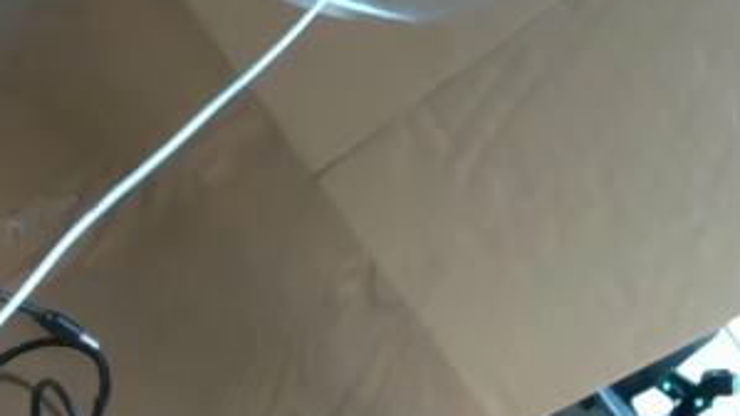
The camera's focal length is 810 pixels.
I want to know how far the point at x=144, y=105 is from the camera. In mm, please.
About 703 millimetres.

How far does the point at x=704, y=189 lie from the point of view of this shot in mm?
About 928 millimetres.

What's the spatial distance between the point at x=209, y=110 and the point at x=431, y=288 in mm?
About 358 millimetres.

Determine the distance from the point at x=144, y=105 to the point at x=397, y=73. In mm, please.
About 335 millimetres.

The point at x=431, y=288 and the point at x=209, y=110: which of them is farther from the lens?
The point at x=431, y=288.

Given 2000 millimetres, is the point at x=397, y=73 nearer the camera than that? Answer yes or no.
Yes.

